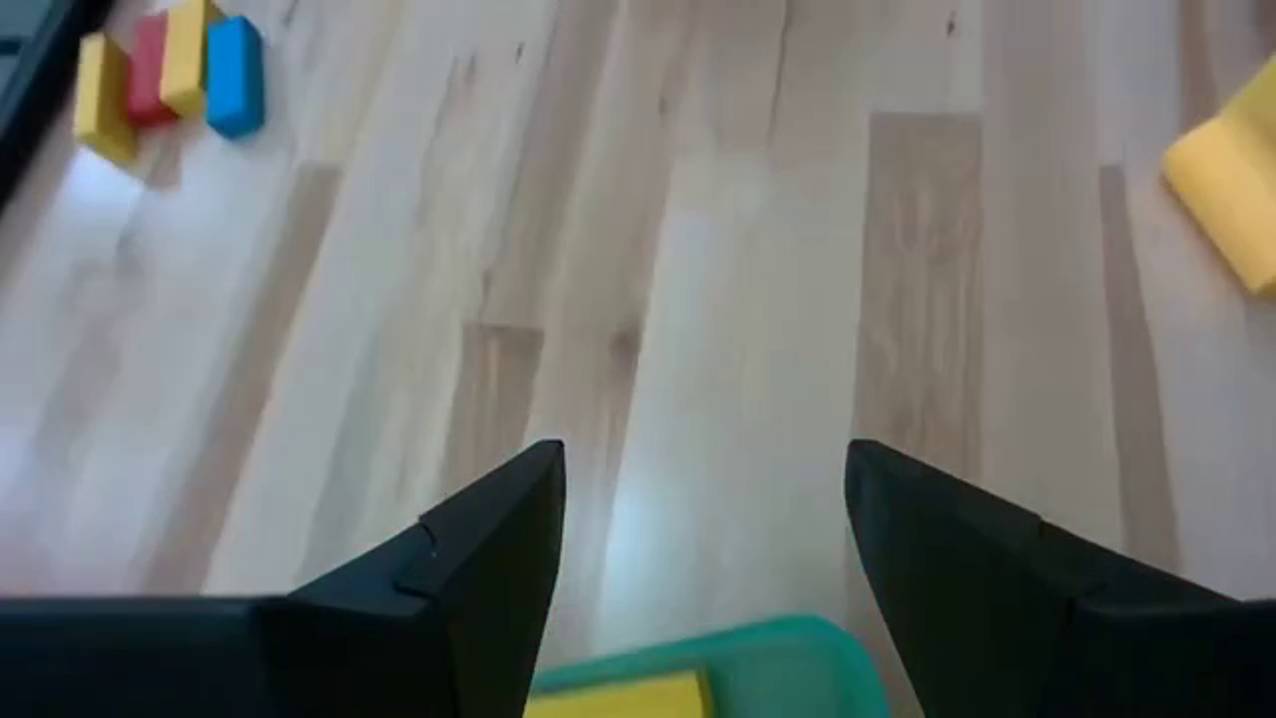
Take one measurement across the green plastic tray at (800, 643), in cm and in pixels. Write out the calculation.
Physical size ≈ 10.9 cm
Edge pixels: (561, 667), (872, 667)
Size in the image = 872 - 561 = 311 px
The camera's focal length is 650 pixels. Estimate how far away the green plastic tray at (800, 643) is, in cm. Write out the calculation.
Depth = focal length · physical size / size in the image = 650 · 10.9 / 311 = 22.8 cm
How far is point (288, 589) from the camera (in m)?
0.267
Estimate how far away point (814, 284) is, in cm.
26.7
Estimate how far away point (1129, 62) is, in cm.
27.2
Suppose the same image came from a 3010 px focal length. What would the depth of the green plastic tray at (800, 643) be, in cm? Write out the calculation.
Depth = focal length · physical size / size in the image = 3010 · 10.9 / 311 = 105.5 cm
